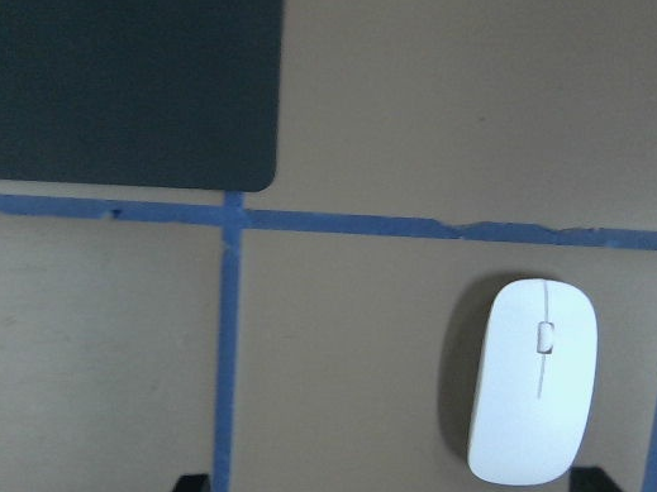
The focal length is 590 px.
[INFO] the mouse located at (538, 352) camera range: 11 inches
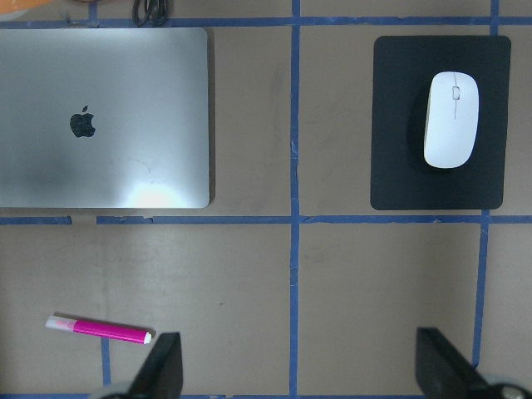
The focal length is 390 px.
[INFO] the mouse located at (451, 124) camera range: 17 inches
